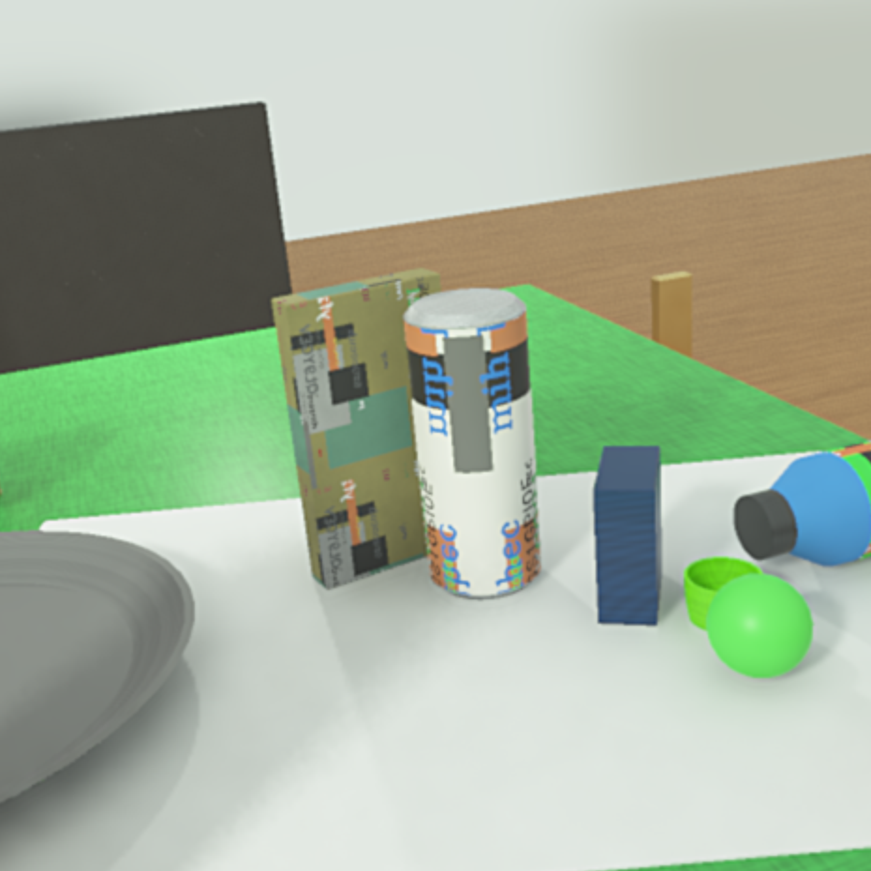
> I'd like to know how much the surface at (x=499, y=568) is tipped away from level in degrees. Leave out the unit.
90
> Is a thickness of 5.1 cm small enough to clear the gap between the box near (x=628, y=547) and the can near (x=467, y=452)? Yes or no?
No
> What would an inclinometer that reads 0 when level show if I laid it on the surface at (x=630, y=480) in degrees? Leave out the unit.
1
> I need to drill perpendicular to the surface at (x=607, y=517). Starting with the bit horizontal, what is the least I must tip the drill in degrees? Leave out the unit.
0
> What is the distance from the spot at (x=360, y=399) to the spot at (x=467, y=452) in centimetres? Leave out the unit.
6.2
